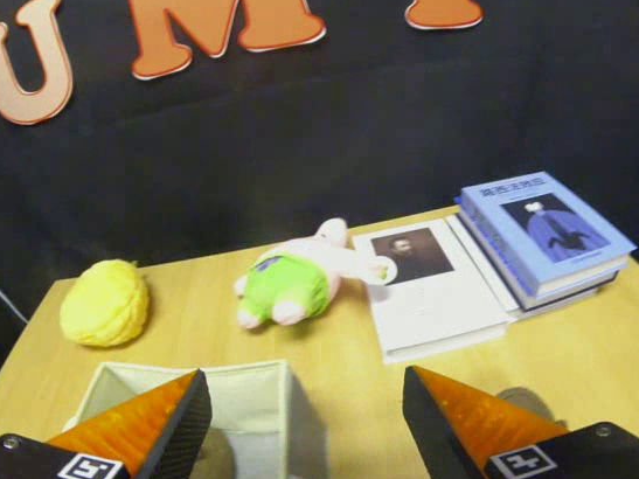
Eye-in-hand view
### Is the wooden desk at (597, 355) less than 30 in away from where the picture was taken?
Yes.

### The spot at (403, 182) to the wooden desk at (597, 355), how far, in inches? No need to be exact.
Between the spot at (403, 182) and the wooden desk at (597, 355), the distance is 21 in.

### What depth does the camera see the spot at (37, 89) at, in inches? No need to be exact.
The camera sees the spot at (37, 89) at a depth of 23 in.

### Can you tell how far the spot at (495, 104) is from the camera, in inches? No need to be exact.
The depth of the spot at (495, 104) is 27 in.

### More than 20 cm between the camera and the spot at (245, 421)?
Yes.

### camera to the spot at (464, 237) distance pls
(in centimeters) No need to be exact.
The camera is separated from the spot at (464, 237) by 58 cm.

